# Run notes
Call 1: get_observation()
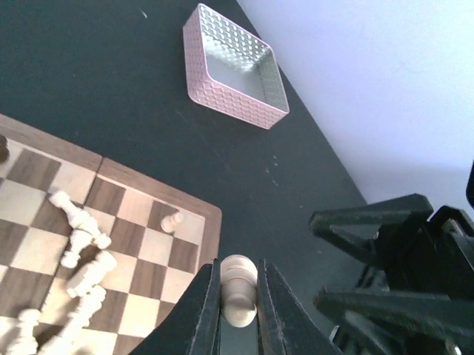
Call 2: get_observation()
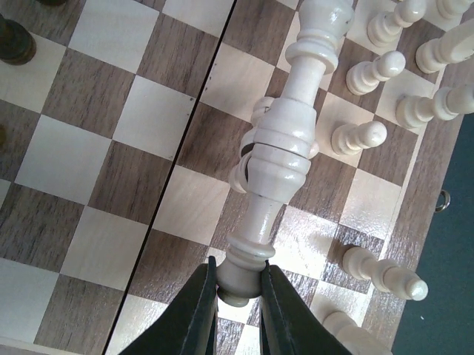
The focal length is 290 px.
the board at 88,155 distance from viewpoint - 12 cm
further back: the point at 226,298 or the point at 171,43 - the point at 171,43
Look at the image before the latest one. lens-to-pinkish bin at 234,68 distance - 55 cm
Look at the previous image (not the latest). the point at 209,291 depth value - 7 cm
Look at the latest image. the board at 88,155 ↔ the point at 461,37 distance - 18 cm
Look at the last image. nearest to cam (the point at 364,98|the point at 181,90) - the point at 181,90
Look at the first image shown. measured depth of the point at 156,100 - 39 cm
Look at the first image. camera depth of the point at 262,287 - 7 cm
